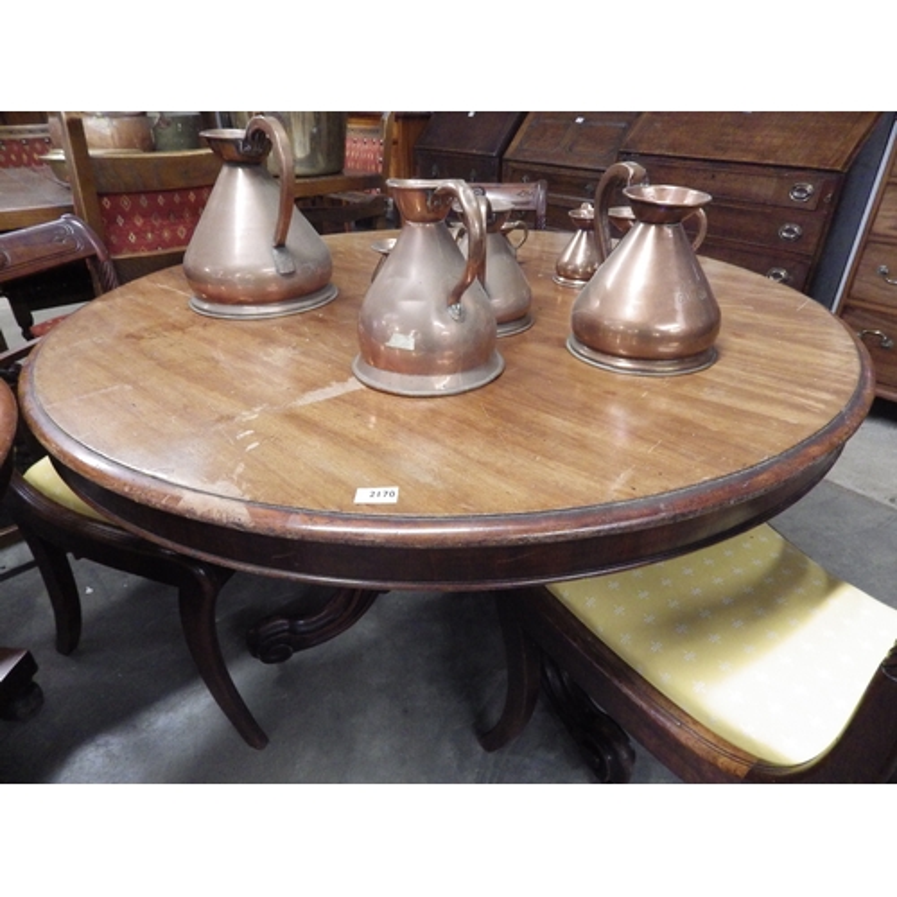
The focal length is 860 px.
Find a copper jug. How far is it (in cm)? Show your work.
Location: (429, 300)
Edges: (422, 395), (438, 180)
Size in pixels = sqrt((438 - 422)^2 + (395 - 180)^2) = 216 px
Actual size: about 30.2 cm
Distance from the camera = focal length * actual size / size in pixels = 860 * 30.2 / 216 = 120.2 cm
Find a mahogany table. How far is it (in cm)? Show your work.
Location: (436, 461)
Edges: (27, 418), (845, 440)
Size in pixels = sqrt((845 - 27)^2 + (440 - 418)^2) = 818 px
Actual size: about 106.9 cm
Distance from the camera = focal length * actual size / size in pixels = 860 * 106.9 / 818 = 112.4 cm
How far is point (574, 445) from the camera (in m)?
1.116
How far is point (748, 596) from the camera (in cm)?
133.0
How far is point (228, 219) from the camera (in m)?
1.468
